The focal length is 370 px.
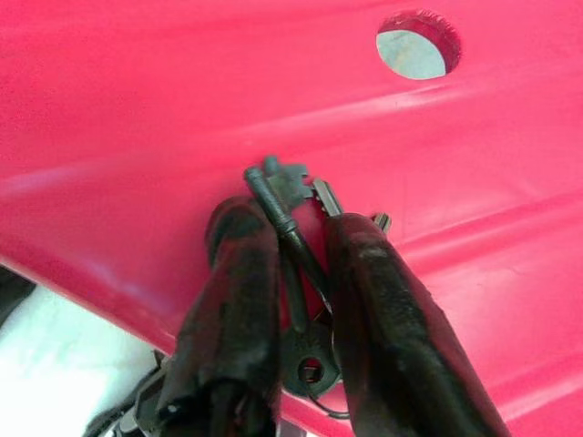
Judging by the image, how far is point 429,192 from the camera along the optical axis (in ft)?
0.372

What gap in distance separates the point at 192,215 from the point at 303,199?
0.108 ft

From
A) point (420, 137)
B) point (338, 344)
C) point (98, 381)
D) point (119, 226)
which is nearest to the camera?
point (338, 344)

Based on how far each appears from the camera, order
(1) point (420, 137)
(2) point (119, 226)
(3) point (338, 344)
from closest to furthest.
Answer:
(3) point (338, 344) < (2) point (119, 226) < (1) point (420, 137)

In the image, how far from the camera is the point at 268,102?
113 mm

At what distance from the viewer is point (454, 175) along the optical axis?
116 millimetres

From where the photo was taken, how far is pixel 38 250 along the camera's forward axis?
3.71 inches

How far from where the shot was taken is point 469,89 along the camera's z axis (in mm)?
126

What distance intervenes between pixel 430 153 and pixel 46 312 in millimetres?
603

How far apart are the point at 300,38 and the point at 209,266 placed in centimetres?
7.9

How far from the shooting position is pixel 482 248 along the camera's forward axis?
11.2 centimetres

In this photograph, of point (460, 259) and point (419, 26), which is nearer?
point (460, 259)

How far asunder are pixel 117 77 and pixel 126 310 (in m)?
0.067

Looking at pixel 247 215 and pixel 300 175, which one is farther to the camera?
pixel 300 175

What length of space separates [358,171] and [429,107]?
35 millimetres

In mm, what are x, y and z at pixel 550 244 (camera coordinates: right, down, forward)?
(84, 11, 115)

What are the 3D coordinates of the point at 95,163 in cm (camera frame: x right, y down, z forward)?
(-5.3, -1.3, 10.1)

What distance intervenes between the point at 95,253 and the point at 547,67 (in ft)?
0.535

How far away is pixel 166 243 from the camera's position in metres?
0.099

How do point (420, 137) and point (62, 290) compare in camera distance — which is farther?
point (420, 137)

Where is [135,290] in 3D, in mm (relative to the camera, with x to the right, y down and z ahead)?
(-39, 21, 95)

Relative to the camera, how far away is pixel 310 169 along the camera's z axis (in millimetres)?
111

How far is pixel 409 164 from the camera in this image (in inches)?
4.54
